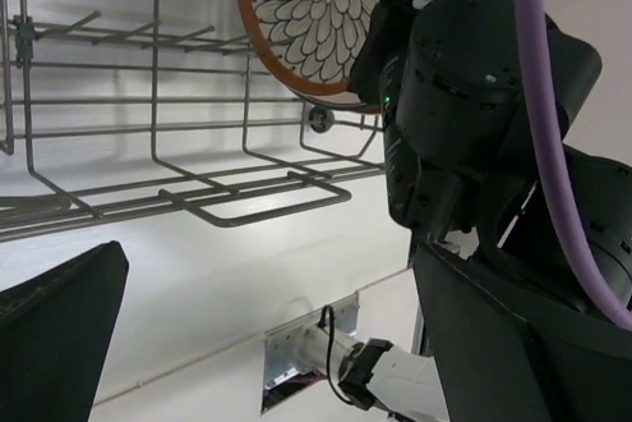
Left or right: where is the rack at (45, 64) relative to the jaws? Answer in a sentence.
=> With respect to the fingers, the rack at (45, 64) is located on the left.
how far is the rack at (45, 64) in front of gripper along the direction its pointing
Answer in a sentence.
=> Along the gripper's pointing direction, the rack at (45, 64) lies ahead of the fingertips by 0.248 m.
